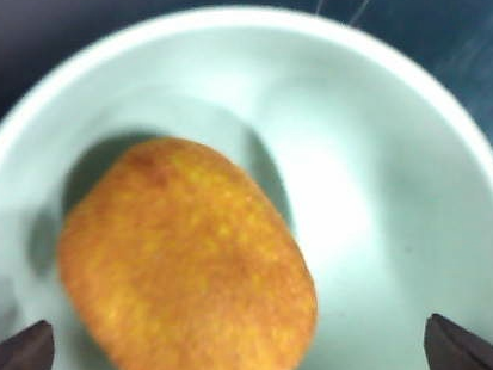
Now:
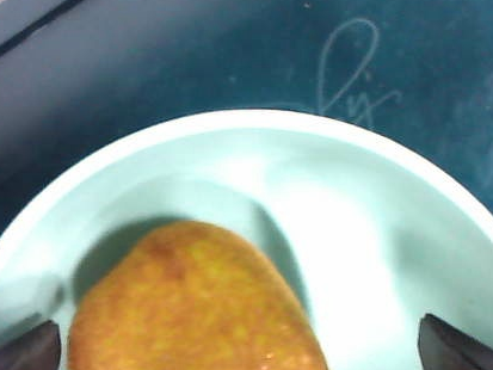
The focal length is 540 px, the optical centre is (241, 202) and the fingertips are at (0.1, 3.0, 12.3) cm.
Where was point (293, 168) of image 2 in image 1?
[282, 86]
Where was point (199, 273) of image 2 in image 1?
[181, 179]
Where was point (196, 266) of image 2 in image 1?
[177, 173]
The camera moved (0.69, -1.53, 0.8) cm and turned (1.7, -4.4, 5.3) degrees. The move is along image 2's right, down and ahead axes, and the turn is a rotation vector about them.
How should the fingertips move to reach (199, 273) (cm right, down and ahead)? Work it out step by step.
Same point in image 1: (181, 179)
Lens distortion: small
Without the rotation = (181, 179) rotated by (-1.7, 4.4, -5.3) degrees = (222, 199)
Parallax in y = 199 - 273 = -74 px
Pixels from centre = 199 - 202 = -3 px
Depth = (focal length × move down - pixels from centre × move ahead) / parallax = (540 × (-1.53) - (-3) × 0.8) / (-74) = (-826.2 - (-2.4)) / (-74) = -823.8 / (-74) = 11.1 cm
Right of the camera = (x - centre x) × depth / focal length = (199 - 241) × 11.1 / 540 = -0.9 cm
Down from the camera = (y - centre y) × depth / focal length = (273 - 202) × 11.1 / 540 = 1.5 cm
From the fingertips = (right, down, depth) - fingertips = (-0.9, 1.5, 11.1) - (0.1, 3.0, 12.3) = (-1.0, -1.5, -1.2) cm
If I closed now, would that point be between the fingertips? no
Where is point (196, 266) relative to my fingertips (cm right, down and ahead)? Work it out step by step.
Same point in image 1: (177, 173)
Lens distortion: small
Without the rotation = (177, 173) rotated by (-1.7, 4.4, -5.3) degrees = (217, 193)
Parallax in y = 193 - 266 = -73 px
Pixels from centre = 193 - 202 = -9 px
Depth = (focal length × move down - pixels from centre × move ahead) / parallax = (540 × (-1.53) - (-9) × 0.8) / (-73) = (-826.2 - (-7.2)) / (-73) = -819 / (-73) = 11.2 cm
Right of the camera = (x - centre x) × depth / focal length = (196 - 241) × 11.2 / 540 = -0.9 cm
Down from the camera = (y - centre y) × depth / focal length = (266 - 202) × 11.2 / 540 = 1.3 cm
From the fingertips = (right, down, depth) - fingertips = (-0.9, 1.3, 11.2) - (0.1, 3.0, 12.3) = (-1.0, -1.7, -1.1) cm
If I closed now, would that point be between the fingertips? no
